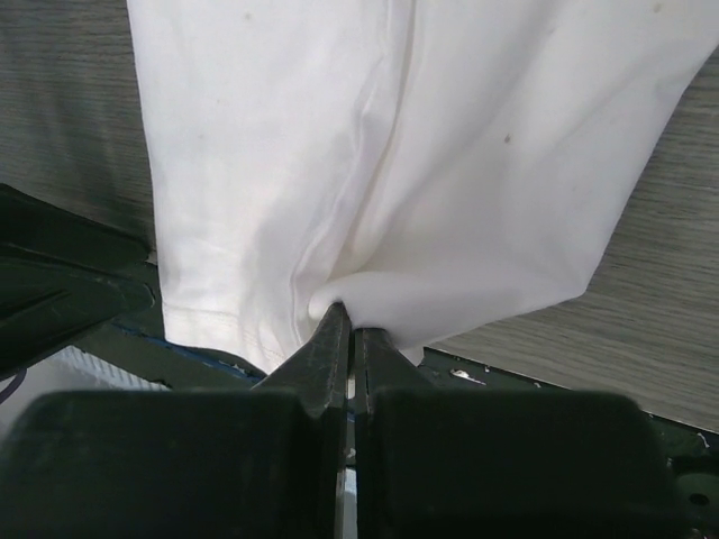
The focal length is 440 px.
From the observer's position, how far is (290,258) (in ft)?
0.689

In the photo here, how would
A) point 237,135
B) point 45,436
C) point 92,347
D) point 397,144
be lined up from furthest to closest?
point 92,347, point 237,135, point 397,144, point 45,436

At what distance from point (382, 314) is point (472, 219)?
5.8 cm

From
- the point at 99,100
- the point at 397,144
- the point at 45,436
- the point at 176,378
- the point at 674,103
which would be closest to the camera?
the point at 45,436

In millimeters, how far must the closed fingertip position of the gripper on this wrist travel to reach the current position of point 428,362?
78

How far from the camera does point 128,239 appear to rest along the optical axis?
0.847ft

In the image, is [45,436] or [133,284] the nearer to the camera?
[45,436]

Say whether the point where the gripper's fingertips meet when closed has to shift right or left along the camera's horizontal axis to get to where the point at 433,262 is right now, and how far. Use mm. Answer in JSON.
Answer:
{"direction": "right", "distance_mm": 32}

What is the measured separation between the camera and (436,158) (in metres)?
0.163

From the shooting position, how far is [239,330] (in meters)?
0.239

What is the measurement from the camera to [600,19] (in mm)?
131

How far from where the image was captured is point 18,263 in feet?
0.607

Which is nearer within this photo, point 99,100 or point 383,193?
point 383,193

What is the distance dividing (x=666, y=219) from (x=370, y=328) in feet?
0.356

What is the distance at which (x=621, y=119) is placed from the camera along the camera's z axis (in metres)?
0.137

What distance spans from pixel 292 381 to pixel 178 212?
0.569 feet

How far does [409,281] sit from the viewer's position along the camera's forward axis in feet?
0.515

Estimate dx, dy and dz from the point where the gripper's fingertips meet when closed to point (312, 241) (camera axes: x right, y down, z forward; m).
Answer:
(-0.019, -0.030, 0.049)

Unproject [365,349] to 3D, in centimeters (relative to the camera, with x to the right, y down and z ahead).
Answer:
(0.1, 1.9, 10.4)

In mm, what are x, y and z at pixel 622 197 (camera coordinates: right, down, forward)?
(88, -24, 147)

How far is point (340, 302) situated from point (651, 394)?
131mm

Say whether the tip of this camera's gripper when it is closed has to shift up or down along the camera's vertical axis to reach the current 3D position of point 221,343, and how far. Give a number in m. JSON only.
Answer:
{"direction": "down", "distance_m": 0.024}

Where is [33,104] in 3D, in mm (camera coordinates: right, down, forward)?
(-198, -99, 263)

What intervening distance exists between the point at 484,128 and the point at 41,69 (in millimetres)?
252

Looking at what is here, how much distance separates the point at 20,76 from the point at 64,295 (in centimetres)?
15.3

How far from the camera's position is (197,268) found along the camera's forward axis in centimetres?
23.6
